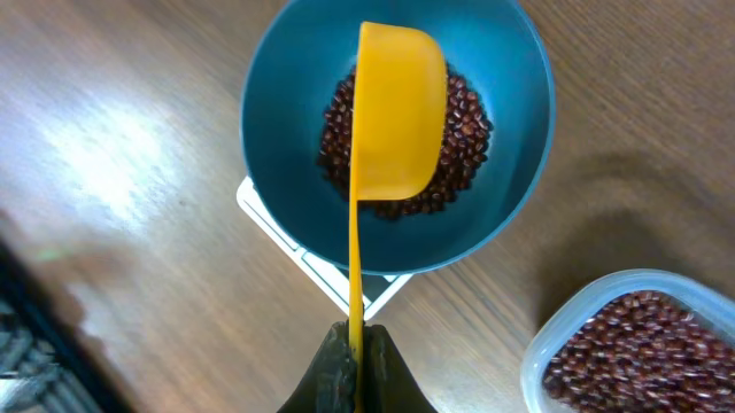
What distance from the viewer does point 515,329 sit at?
0.28m

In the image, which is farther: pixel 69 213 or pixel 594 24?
pixel 69 213

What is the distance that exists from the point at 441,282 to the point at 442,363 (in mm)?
65

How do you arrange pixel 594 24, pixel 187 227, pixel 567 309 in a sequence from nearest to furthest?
pixel 567 309 < pixel 594 24 < pixel 187 227

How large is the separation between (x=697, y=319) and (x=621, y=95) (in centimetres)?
15.0

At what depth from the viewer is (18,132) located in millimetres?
405

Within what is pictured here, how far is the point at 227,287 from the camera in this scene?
34.5 cm

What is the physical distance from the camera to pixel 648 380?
0.754 ft

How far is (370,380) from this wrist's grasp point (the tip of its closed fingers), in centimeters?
2.3

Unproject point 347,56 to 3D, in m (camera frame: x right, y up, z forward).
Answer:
(-0.012, 0.103, 0.258)

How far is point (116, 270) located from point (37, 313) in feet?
0.39

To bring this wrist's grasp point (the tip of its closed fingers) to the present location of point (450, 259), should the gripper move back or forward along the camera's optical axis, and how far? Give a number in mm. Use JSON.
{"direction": "forward", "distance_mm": 96}

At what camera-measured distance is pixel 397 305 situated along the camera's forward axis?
0.30 meters

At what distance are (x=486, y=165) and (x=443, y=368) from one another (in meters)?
0.17

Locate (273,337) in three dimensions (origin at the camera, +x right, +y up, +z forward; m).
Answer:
(-0.081, -0.119, 0.335)

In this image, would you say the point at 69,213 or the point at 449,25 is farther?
the point at 69,213

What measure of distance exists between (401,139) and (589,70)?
0.707ft

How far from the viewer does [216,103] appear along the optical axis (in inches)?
13.39

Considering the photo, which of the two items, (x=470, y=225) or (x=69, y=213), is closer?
(x=470, y=225)

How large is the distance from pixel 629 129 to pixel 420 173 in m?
0.21

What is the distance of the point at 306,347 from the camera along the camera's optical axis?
327 mm

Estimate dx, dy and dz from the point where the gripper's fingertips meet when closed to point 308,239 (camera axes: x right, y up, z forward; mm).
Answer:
(-32, 15, 123)

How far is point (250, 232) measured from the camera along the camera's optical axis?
0.34 m

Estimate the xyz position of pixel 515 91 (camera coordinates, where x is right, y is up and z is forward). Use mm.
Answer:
(85, 65, 209)

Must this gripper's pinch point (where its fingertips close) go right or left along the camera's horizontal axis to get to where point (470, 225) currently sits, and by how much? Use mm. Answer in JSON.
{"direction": "right", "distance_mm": 62}

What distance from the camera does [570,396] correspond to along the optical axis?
23.4 cm

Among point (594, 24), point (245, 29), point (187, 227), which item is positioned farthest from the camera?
point (187, 227)
